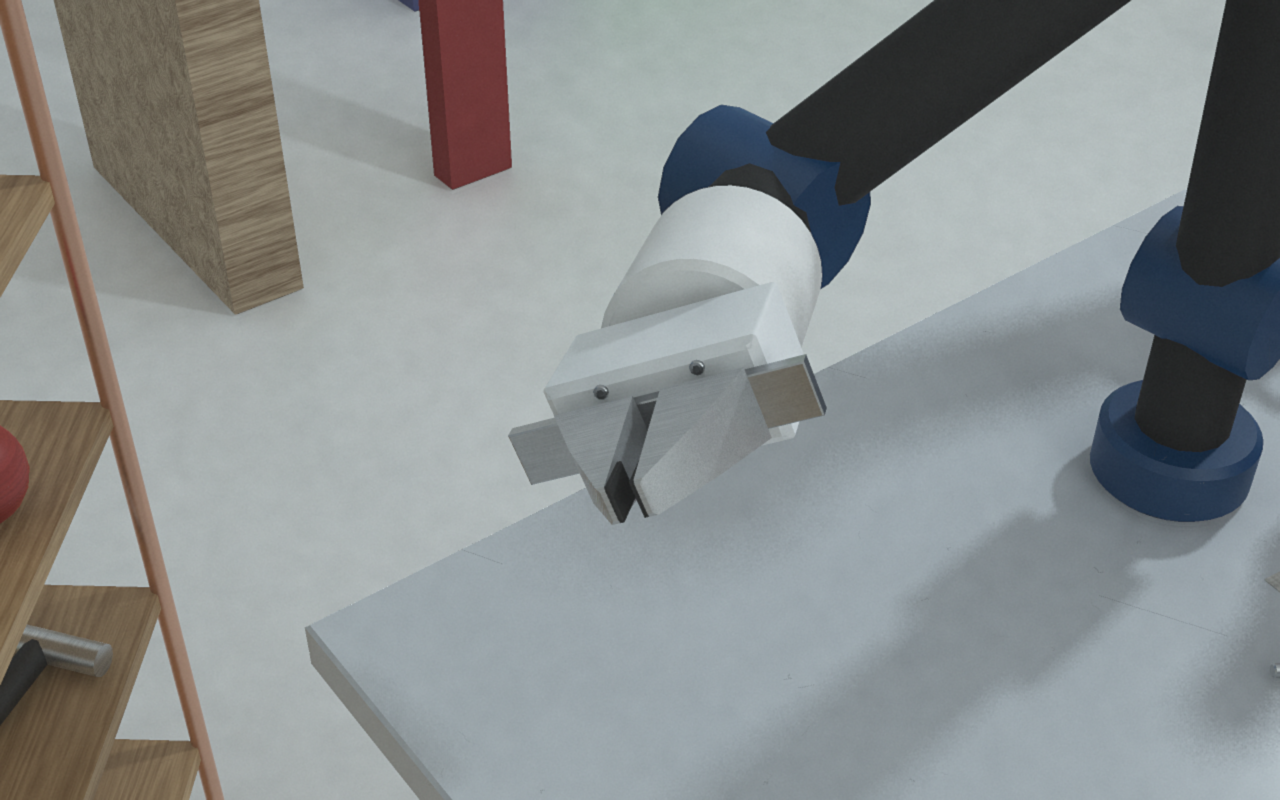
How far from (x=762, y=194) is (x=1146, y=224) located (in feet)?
1.636

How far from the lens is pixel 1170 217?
2.499 ft

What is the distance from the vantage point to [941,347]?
92.2 centimetres

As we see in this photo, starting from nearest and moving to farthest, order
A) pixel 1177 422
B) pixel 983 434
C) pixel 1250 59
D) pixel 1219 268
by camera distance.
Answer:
pixel 1250 59 → pixel 1219 268 → pixel 1177 422 → pixel 983 434

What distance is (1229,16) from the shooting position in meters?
0.666

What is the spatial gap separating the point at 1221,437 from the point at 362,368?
5.336 ft

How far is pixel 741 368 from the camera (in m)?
0.503

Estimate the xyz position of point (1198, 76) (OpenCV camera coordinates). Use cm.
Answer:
(101.4, -58.7, 295.3)

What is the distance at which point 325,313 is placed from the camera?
2.378m

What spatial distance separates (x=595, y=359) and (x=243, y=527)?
1570mm

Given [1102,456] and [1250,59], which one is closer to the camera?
[1250,59]

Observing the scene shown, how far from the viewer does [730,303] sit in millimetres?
538

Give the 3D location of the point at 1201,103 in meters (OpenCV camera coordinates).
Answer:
(0.992, -0.524, 2.875)

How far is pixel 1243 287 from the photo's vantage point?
731 mm

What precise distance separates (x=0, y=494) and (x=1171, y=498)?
0.752 metres

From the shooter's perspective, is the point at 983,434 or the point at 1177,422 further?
the point at 983,434

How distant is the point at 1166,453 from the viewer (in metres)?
0.798

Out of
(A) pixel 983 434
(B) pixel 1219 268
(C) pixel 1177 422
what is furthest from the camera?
(A) pixel 983 434

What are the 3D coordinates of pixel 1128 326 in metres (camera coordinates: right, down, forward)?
(0.282, -0.042, 0.938)

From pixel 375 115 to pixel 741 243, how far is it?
92.99 inches

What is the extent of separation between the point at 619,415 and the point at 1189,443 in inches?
15.61

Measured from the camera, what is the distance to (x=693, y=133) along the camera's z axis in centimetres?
67.9
